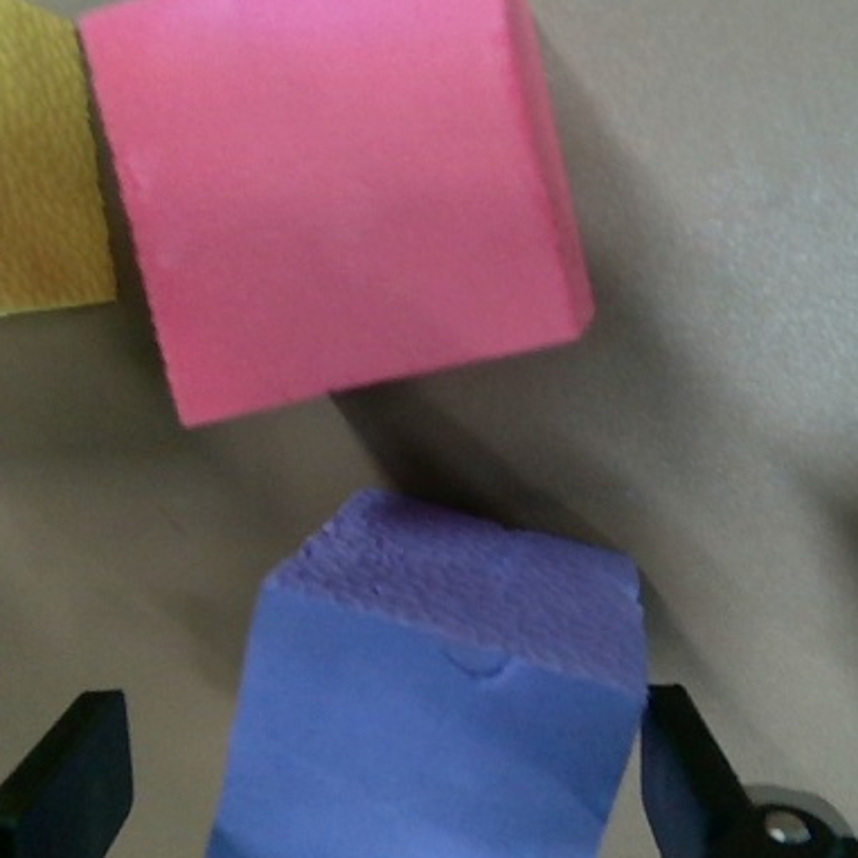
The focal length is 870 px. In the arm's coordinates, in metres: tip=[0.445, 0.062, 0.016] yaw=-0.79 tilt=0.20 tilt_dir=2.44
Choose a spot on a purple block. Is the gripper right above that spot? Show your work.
Purple block: at (429, 742)
Where the gripper would land: (387, 699)
Error right in the picture ≈ 0.018 m
Error up in the picture ≈ 0.016 m (measured parallel to the ground, though from here the point appears below the landing spot)
Picture right, in the arm's axes = (cos(yaw), sin(yaw)) = (cos(-0.79), sin(-0.79)) = (0.704, -0.710)
Picture up, in the arm's axes = (-sin(yaw), cos(yaw)) = (0.710, 0.704)
Move = error right * picture right + error up * picture up = 0.018 * (0.704, -0.710) + 0.016 * (0.710, 0.704) = (0.024, -0.002) m
Target = tip + move = (0.445, 0.062) + (0.024, -0.002) = (0.469, 0.060) m
Length of the move = sqrt(0.024^2 + (-0.002)^2) = 0.024 m
Lined up (within 0.02 m)? 0.024 >= 0.02, so no
